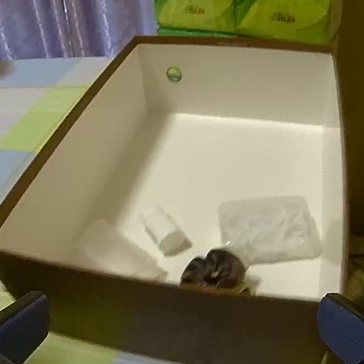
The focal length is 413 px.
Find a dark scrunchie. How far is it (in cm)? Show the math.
Location: (216, 268)
Opposite edges: (187, 264), (245, 271)
Span in pixels = √((245 - 187)² + (271 - 264)²) = 58 px
True span ≈ 4.9 cm
Distance from the camera = focal length · true span / span in pixels = 413 · 4.9 / 58 = 34.9 cm
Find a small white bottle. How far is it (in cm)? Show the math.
Location: (166, 230)
Opposite edges: (149, 212), (180, 252)
Span in pixels = √((180 - 149)² + (252 - 212)²) = 51 px
True span ≈ 4.9 cm
Distance from the camera = focal length · true span / span in pixels = 413 · 4.9 / 51 = 39.7 cm
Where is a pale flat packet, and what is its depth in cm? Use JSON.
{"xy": [114, 252], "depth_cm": 39.8}
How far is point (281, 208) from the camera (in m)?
0.383
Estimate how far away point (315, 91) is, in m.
0.480
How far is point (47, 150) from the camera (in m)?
0.346
